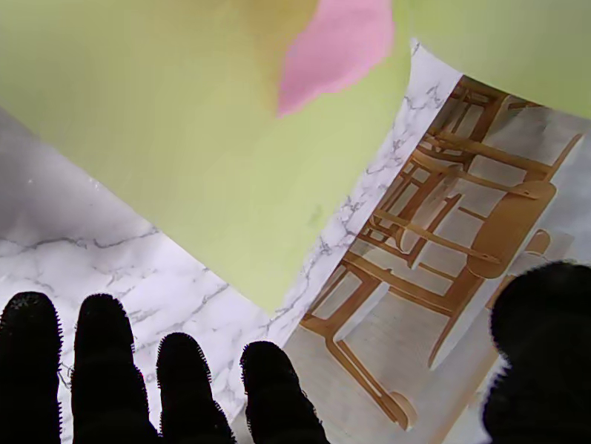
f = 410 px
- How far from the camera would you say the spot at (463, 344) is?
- ~61.1 centimetres
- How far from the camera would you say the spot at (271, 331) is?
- ~41.6 centimetres
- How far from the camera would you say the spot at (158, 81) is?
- ~17.7 centimetres
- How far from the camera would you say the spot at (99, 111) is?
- ~15.9 centimetres
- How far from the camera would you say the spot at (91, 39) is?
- ~14.4 centimetres
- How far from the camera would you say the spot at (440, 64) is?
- ~44.8 centimetres
